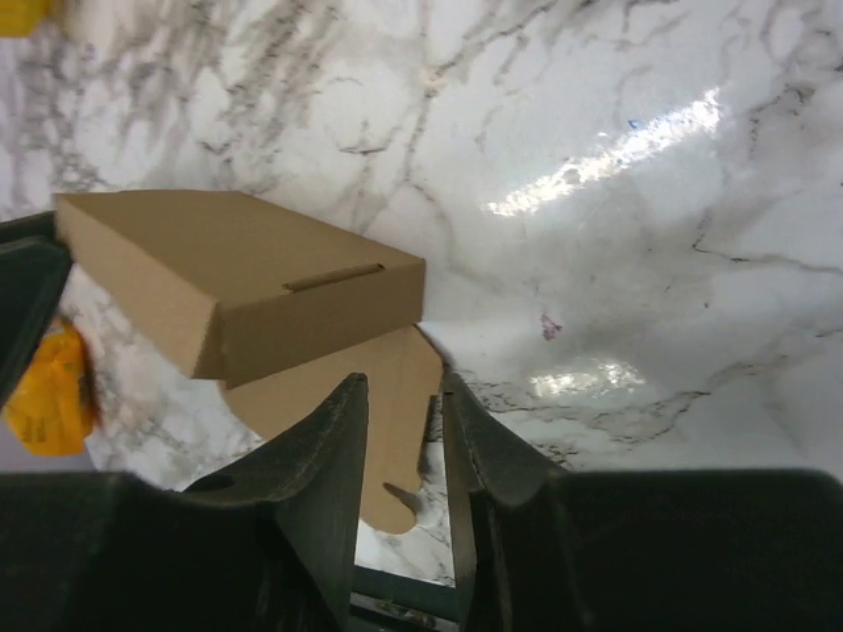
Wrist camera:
- With respect to the gripper, is the cardboard at (268, 302) located on the left or on the right?
- Left for the cardboard at (268, 302).
- Distance the end effector must still advance to draw even with the cardboard at (268, 302) (centimetres)?
- About 1.6 cm.
